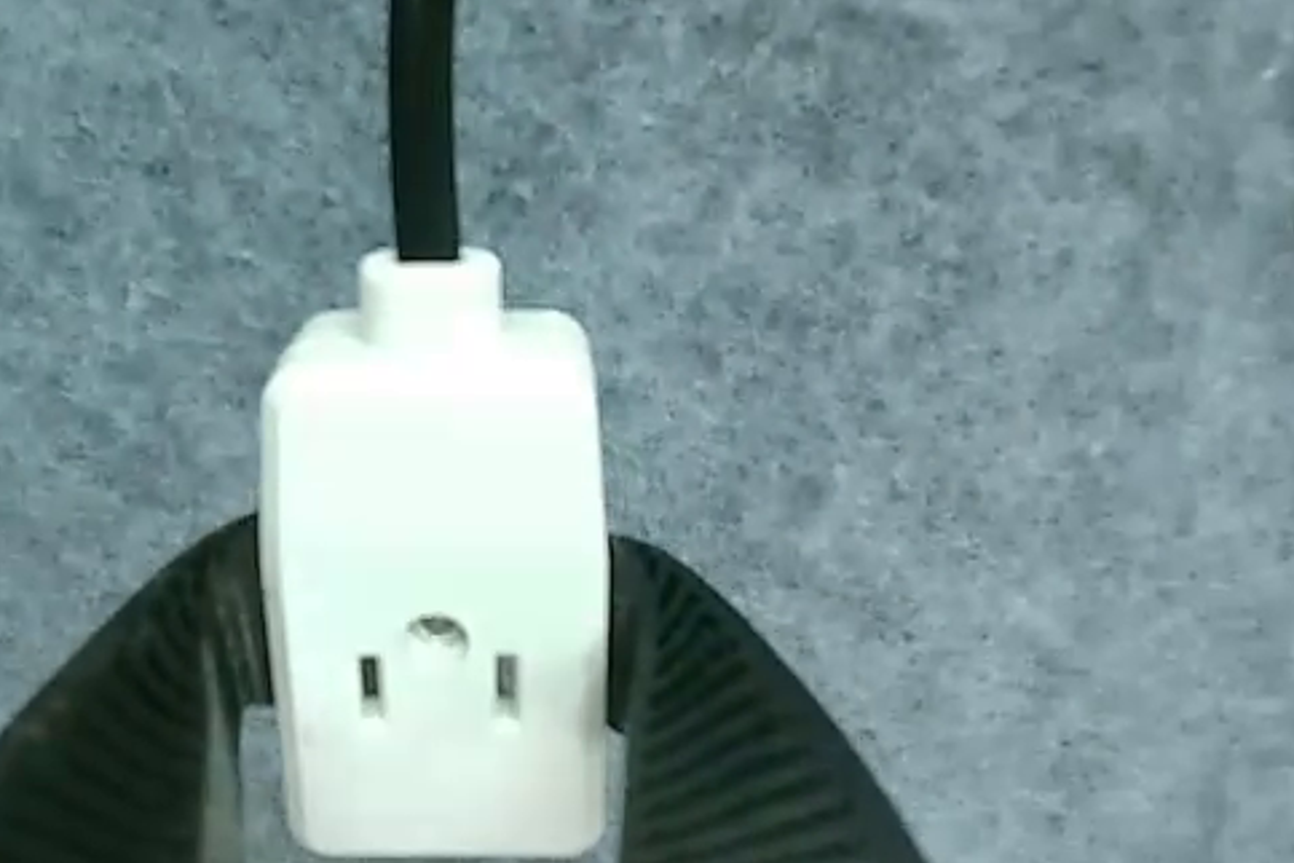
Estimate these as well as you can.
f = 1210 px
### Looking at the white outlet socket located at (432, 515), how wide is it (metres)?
Close to 0.032 m.

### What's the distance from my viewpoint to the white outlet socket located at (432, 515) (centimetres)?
Depth: 11.1 cm.

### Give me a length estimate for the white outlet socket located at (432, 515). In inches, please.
My estimate is 2.3 in.

